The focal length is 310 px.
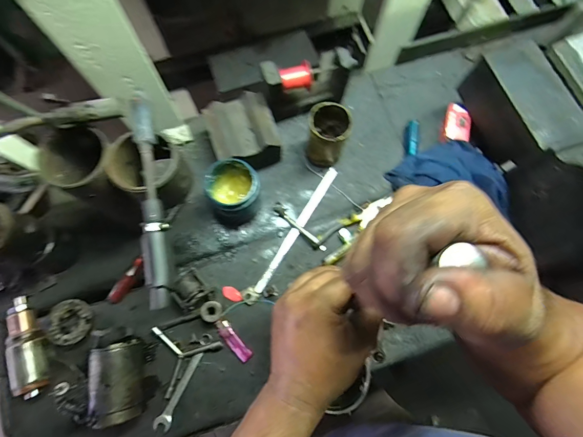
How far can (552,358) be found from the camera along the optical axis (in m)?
0.25

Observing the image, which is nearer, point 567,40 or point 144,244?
point 144,244

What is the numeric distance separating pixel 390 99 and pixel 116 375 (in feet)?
2.42

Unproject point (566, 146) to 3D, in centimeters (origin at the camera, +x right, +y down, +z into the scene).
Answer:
(40.1, -10.6, 45.8)

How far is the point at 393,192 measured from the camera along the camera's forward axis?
62.6 cm

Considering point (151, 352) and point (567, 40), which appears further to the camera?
point (567, 40)

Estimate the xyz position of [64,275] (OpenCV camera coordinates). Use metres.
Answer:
(-0.426, 0.107, 0.589)

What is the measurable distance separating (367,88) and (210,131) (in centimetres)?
36.2

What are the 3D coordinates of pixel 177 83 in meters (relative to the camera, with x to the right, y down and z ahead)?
(-0.600, -0.711, 1.657)

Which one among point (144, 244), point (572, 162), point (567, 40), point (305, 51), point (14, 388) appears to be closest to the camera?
point (144, 244)

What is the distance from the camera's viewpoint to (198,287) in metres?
0.55

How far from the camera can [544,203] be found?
1.615ft

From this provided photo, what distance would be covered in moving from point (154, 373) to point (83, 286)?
0.22 m

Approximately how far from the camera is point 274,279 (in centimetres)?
58.5

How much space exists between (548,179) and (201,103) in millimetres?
1615

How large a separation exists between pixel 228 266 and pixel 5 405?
425 mm

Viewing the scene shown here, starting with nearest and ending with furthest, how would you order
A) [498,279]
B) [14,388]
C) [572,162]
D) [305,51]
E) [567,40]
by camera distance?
[498,279] < [572,162] < [14,388] < [567,40] < [305,51]

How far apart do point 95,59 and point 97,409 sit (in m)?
0.60

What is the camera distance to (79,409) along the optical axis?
45.5 cm

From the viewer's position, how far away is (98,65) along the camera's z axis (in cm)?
60.2

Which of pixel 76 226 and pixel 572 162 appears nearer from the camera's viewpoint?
pixel 572 162

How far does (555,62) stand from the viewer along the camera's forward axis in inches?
27.79

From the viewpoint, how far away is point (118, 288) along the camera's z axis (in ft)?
1.85
